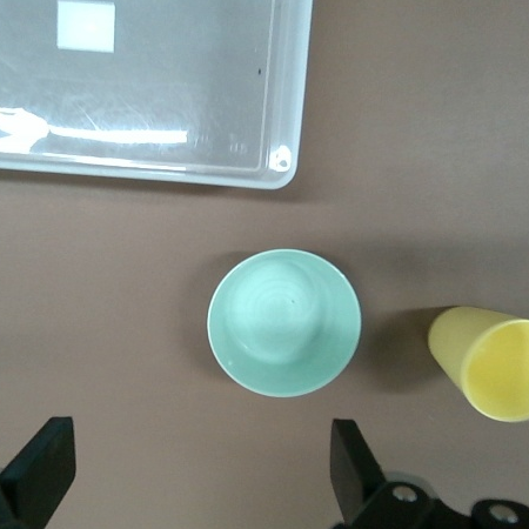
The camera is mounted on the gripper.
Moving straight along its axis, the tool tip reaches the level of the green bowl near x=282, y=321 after 0.237 meters.
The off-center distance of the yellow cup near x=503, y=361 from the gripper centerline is 0.234 meters right.
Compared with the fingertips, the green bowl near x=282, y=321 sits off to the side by 0.056 meters right.
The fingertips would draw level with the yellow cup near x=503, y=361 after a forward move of 0.205 meters.
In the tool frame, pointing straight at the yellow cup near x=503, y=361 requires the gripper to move down.
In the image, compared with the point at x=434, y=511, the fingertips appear higher.
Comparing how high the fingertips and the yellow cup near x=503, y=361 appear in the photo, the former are lower.
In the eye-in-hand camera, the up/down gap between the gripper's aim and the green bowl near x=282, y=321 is 0.001 meters up.
